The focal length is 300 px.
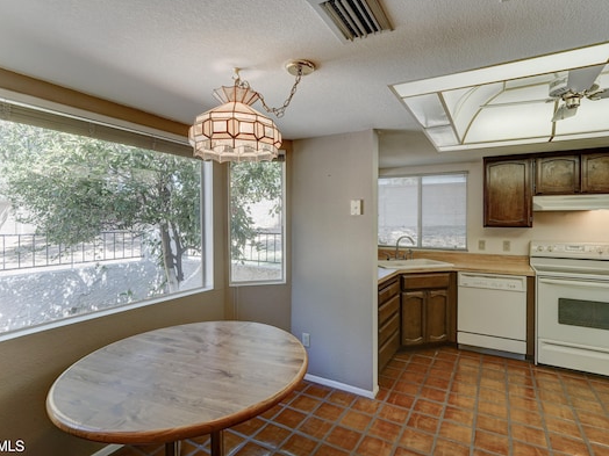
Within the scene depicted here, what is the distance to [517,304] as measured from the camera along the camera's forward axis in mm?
2970

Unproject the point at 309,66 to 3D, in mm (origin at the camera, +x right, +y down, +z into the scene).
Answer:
(27, -745, 1375)

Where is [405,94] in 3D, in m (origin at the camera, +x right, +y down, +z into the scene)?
(0.59, -0.78, 1.72)

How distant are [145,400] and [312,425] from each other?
1391mm

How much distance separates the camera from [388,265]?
11.4 feet

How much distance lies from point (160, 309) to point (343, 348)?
147 centimetres

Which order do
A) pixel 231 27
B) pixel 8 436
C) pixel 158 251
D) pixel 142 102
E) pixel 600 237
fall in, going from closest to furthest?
1. pixel 231 27
2. pixel 8 436
3. pixel 142 102
4. pixel 158 251
5. pixel 600 237

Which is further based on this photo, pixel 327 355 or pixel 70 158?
pixel 327 355

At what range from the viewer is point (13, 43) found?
4.17 feet

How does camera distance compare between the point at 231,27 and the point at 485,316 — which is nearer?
the point at 231,27

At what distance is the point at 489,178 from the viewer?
10.8 ft

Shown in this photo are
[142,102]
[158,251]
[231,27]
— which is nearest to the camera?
[231,27]

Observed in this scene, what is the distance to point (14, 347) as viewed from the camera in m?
1.54

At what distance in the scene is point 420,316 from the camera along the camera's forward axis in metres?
3.19

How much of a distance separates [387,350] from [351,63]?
8.04ft

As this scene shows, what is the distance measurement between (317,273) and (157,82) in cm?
183

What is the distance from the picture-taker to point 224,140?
132 cm

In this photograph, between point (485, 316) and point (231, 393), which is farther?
point (485, 316)

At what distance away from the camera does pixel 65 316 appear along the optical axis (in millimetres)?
1794

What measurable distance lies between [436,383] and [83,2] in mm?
3234

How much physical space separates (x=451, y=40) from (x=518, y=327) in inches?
116

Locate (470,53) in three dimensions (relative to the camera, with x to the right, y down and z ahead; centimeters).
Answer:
(72, -76, 127)

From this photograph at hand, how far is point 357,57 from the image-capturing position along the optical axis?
131 centimetres
